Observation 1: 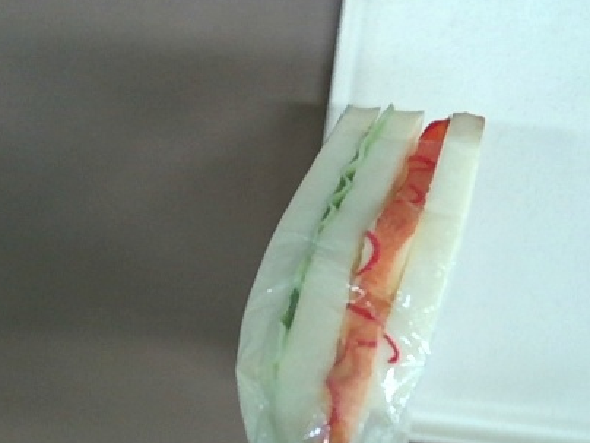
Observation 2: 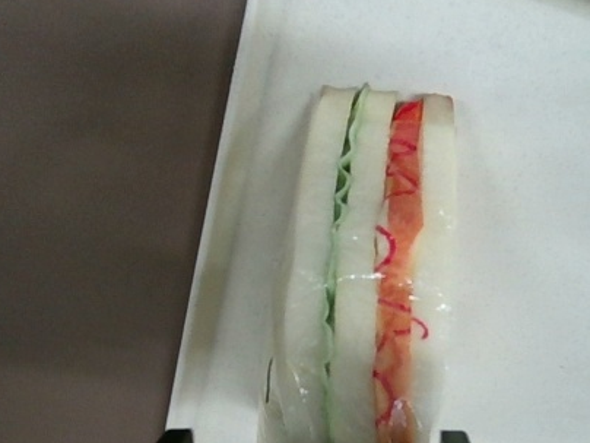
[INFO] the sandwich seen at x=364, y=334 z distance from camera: 15 cm.
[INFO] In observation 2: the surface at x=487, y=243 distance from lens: 22 cm.
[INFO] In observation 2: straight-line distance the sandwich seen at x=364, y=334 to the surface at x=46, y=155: 14 cm.
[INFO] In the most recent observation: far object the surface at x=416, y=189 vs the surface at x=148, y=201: The surface at x=148, y=201.
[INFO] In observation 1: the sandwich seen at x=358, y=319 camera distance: 13 cm.
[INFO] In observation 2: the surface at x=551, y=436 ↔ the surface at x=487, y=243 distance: 10 cm.
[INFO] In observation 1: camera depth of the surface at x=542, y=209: 27 cm.
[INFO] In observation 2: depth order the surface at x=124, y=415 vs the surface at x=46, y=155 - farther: The surface at x=124, y=415.
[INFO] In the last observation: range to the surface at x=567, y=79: 20 cm.
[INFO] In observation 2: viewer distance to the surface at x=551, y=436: 25 cm.
